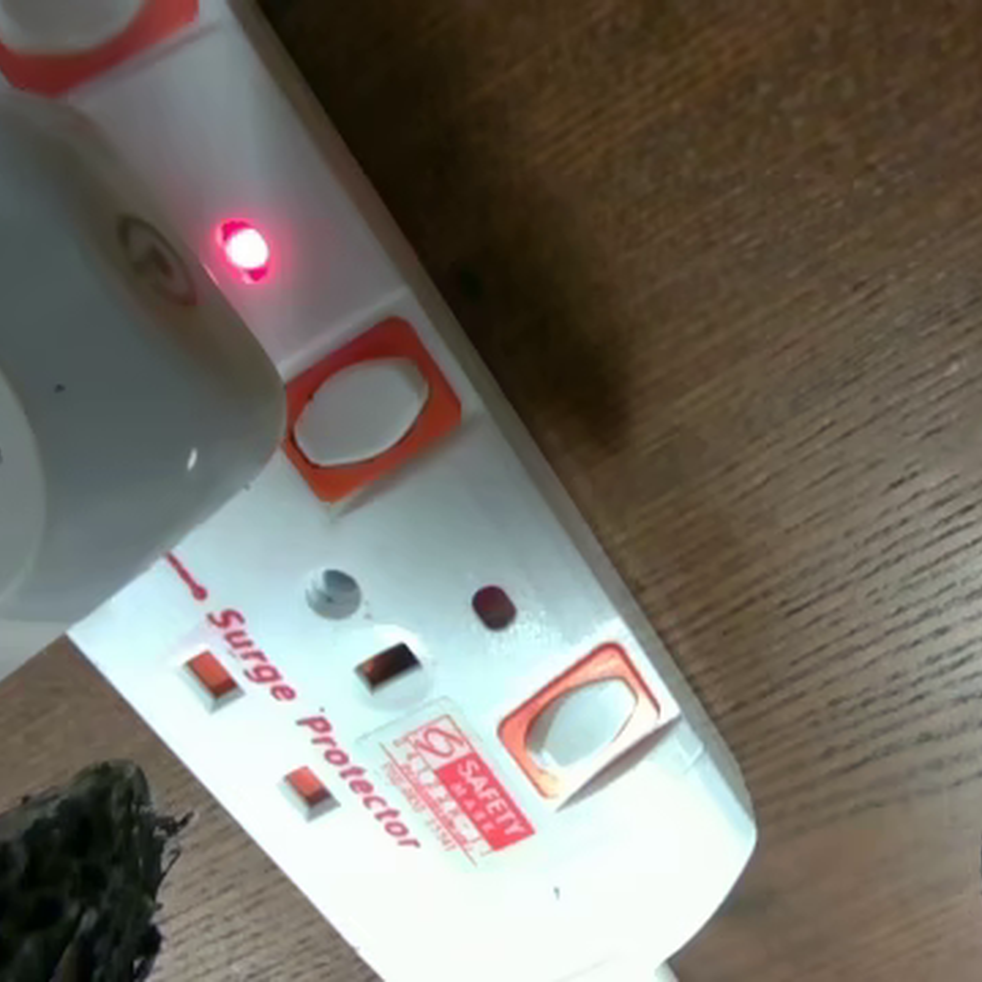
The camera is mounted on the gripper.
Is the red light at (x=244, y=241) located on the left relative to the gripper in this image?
Yes.
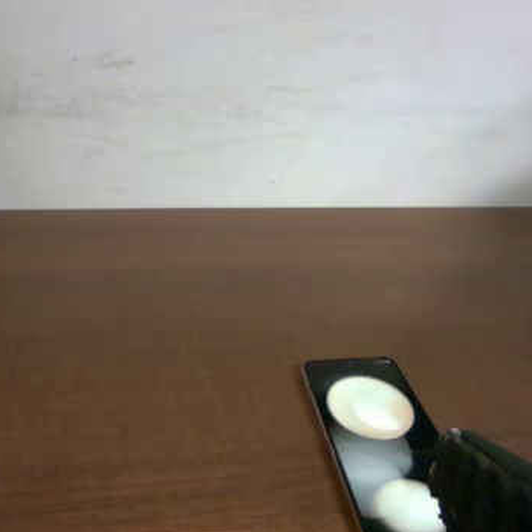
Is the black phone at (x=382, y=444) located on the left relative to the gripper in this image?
No.
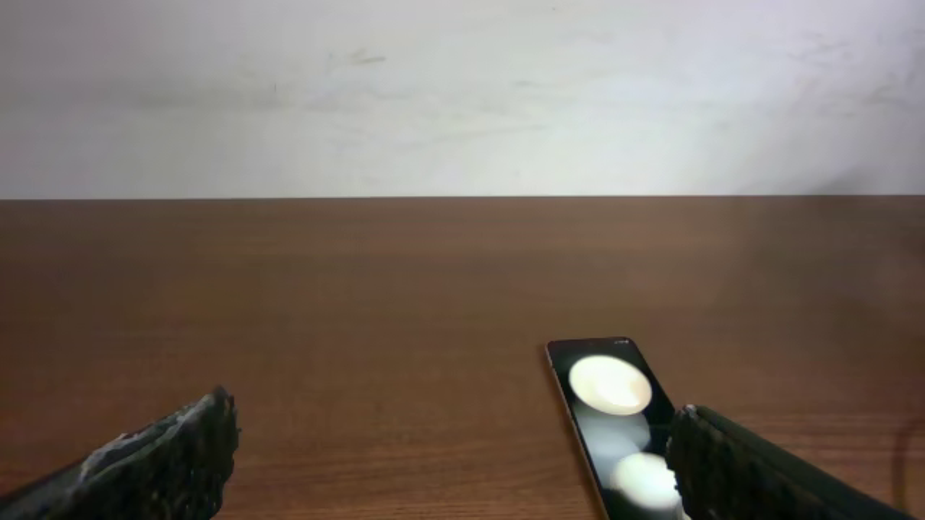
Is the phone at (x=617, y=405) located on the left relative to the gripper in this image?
No.
